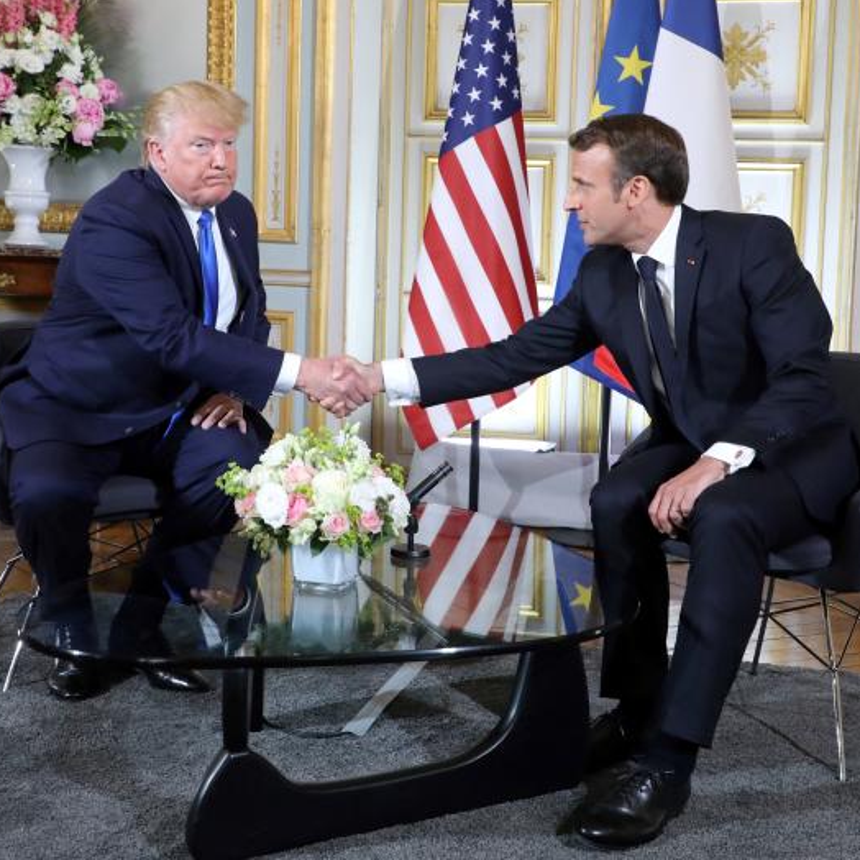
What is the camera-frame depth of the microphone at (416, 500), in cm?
257.8
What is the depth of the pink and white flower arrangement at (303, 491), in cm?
230.5
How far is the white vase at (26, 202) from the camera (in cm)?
486.3
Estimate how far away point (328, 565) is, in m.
2.348
